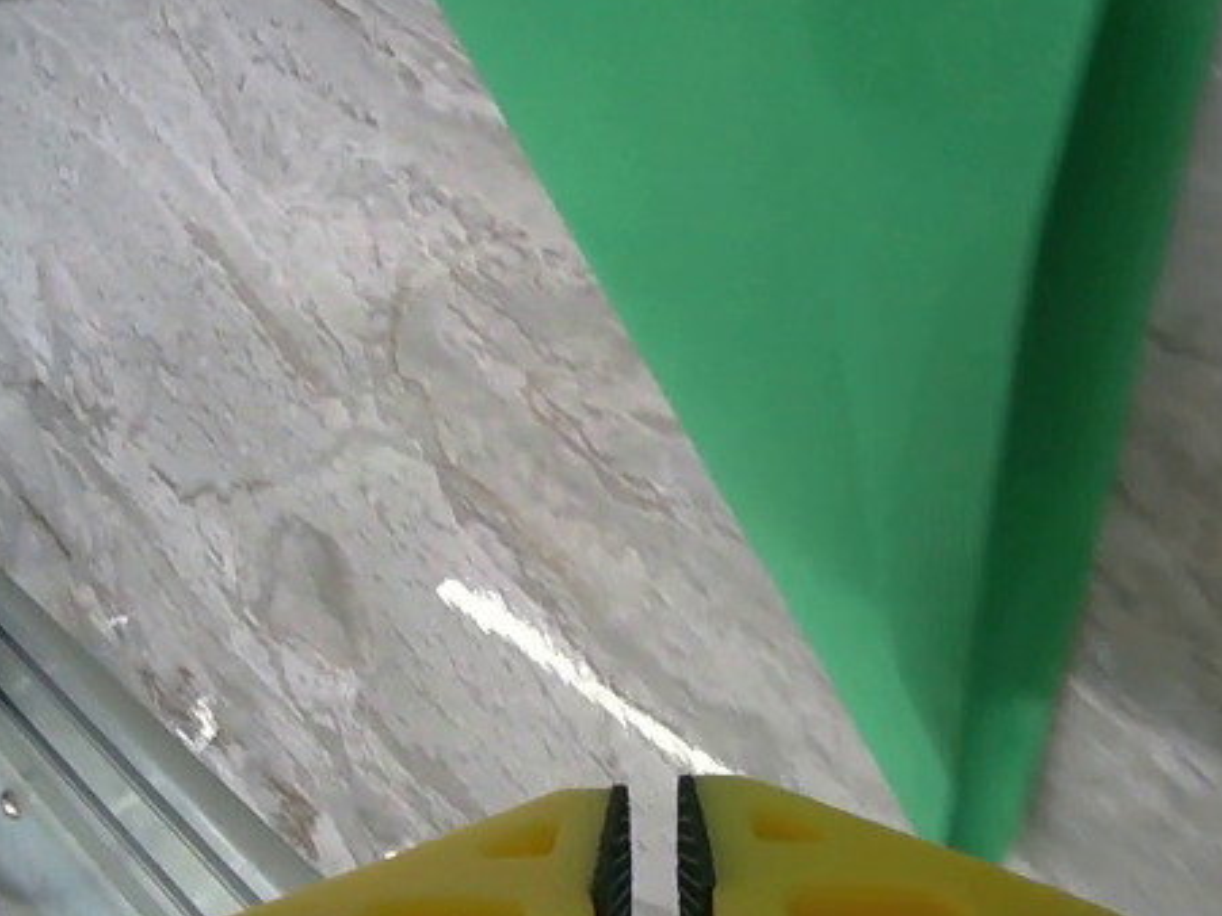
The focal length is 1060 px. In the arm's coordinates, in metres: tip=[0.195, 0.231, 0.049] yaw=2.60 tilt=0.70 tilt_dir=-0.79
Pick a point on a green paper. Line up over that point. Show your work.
Green paper: at (841, 55)
Where the gripper would land: (865, 659)
Error right in the image ≈ -0.004 m
Error up in the image ≈ 0.067 m
Image right, in the arm's axes = (cos(yaw), sin(yaw)) = (cos(2.60), sin(2.60)) = (-0.857, 0.516)
Image up, in the arm's axes = (-sin(yaw), cos(yaw)) = (-0.516, -0.857)
Move = error right × image right + error up × image up = -0.004 × (-0.857, 0.516) + 0.067 × (-0.516, -0.857) = (-0.031, -0.059) m
Goal = tip + move = (0.195, 0.231) + (-0.031, -0.059) = (0.164, 0.172) m
Length of the move = √((-0.031)² + (-0.059)²) = 0.067 m
Already lined up (within 0.02 m)? 0.067 ≥ 0.02, so no
